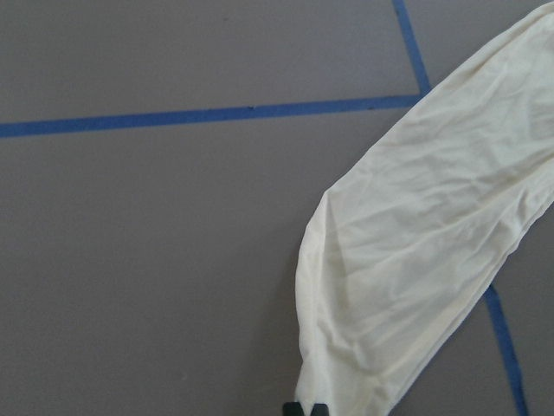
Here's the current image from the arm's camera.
Straight-line distance, the surface at 241,302 to the surface at 413,210: thirteen centimetres.
A string stretched from the surface at 338,74 to the surface at 173,374 would measure twenty-three centimetres.
The distance between the camera and the surface at 130,94 comes out to twenty-seven centimetres.
Seen from the camera, the surface at 173,374 lies at a depth of twenty-two centimetres.
The range from the camera to the surface at 374,164 is twenty-seven centimetres.
Relative to the camera, the surface at 241,302 sits at a depth of twenty-four centimetres.
